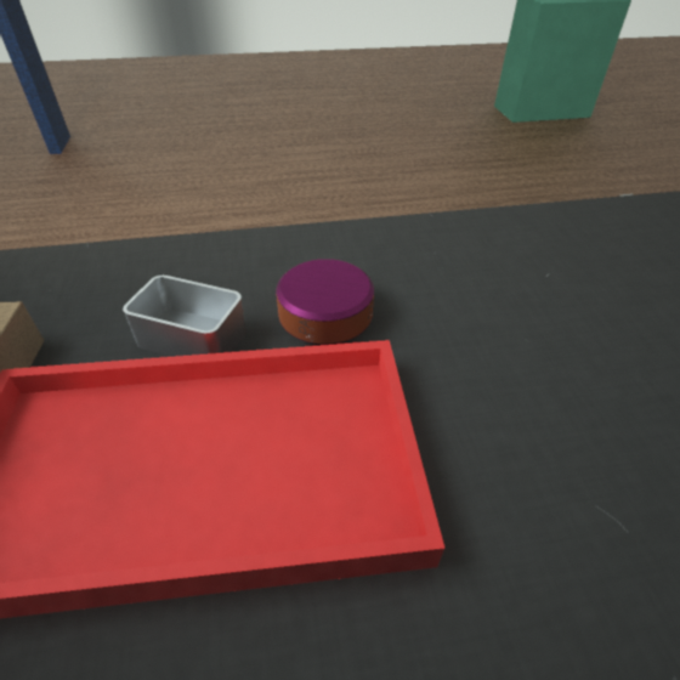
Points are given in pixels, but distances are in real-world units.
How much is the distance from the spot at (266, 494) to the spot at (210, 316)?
18.8 centimeters
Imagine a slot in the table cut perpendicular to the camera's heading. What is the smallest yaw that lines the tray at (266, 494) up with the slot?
7°
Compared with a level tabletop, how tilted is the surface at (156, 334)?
90°
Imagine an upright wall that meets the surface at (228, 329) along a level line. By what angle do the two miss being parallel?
0°
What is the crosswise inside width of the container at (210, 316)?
4.9 centimeters
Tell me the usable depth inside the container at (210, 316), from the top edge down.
3.6 centimeters
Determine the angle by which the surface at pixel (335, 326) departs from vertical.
1°
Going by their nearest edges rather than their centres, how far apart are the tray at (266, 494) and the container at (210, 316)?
1.1 centimeters
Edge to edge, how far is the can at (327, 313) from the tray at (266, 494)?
2.4 centimeters
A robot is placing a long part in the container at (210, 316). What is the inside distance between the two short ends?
8.0 centimeters
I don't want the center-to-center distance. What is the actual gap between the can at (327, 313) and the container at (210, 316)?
3.0 centimeters
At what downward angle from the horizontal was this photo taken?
44°
